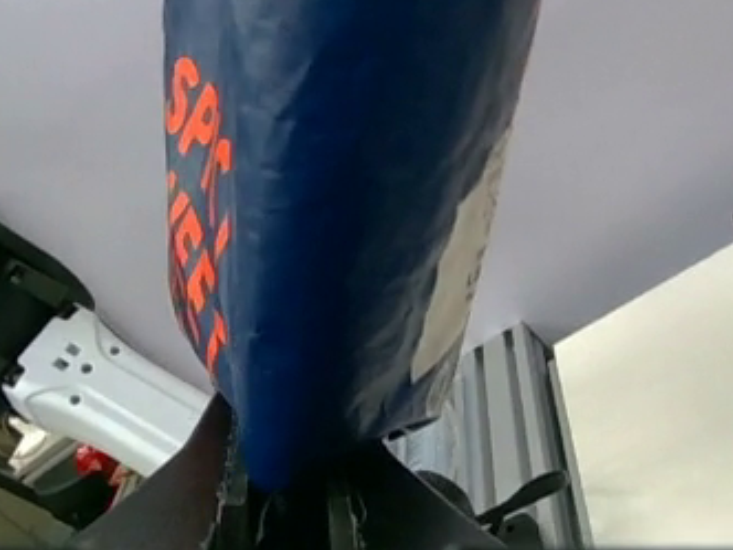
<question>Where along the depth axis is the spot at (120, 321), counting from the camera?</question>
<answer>Approximately 764 millimetres.</answer>
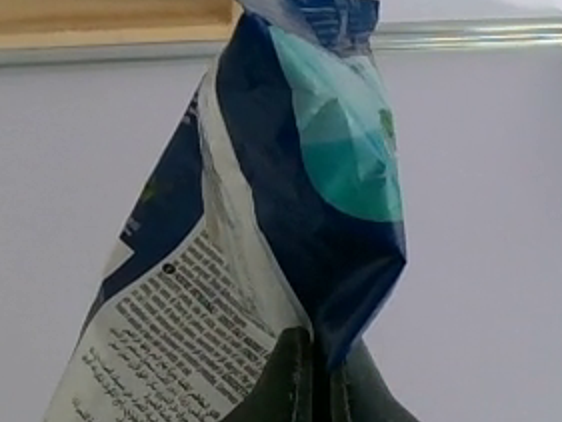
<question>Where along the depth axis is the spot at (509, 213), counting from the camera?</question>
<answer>Approximately 901 millimetres.</answer>
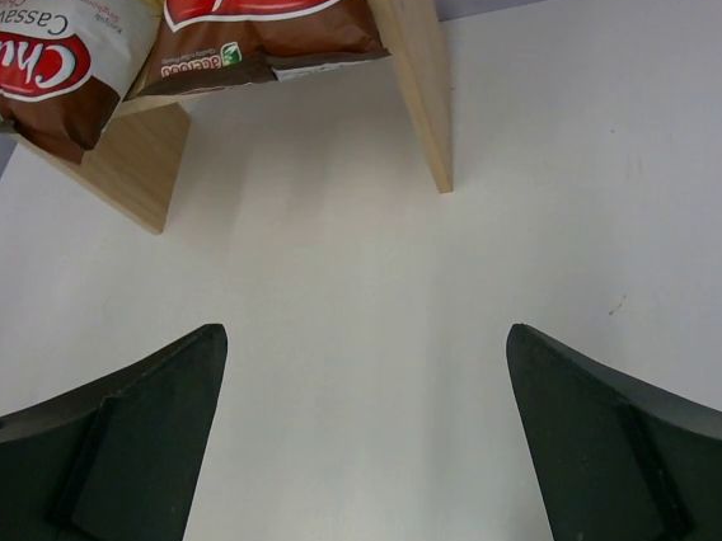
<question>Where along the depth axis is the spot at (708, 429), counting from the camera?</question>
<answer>Approximately 70 millimetres.</answer>
